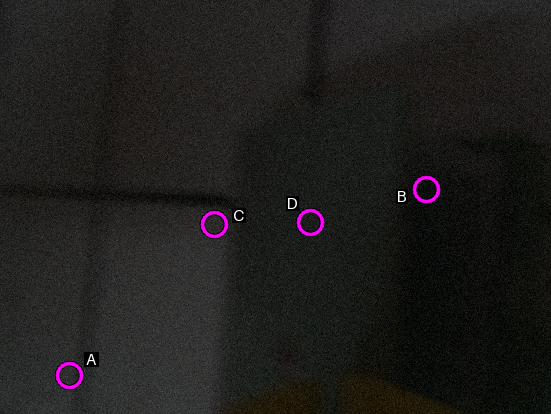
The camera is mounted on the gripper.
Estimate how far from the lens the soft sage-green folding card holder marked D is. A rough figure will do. Around 118 mm
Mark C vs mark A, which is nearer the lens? Mark C
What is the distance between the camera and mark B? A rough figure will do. Around 132 mm
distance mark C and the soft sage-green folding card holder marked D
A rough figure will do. Around 70 mm
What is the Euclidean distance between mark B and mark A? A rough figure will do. Around 167 mm
